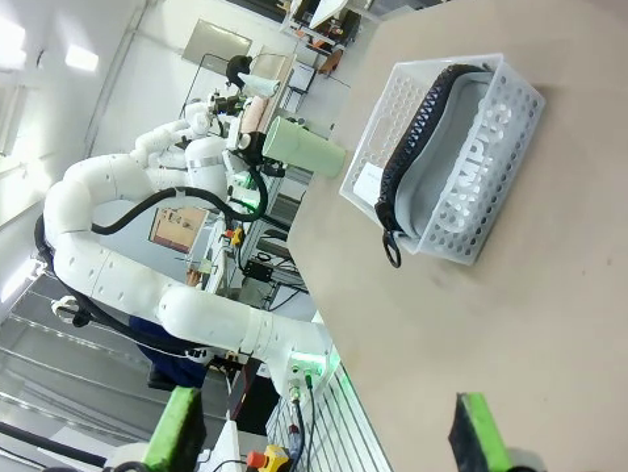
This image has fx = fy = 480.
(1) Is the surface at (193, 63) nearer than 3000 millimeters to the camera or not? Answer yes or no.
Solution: no
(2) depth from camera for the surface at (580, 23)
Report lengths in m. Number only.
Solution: 0.401
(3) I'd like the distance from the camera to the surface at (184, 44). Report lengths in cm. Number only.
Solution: 494.2
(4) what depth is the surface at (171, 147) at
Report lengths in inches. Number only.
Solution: 92.8
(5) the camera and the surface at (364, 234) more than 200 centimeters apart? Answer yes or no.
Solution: no
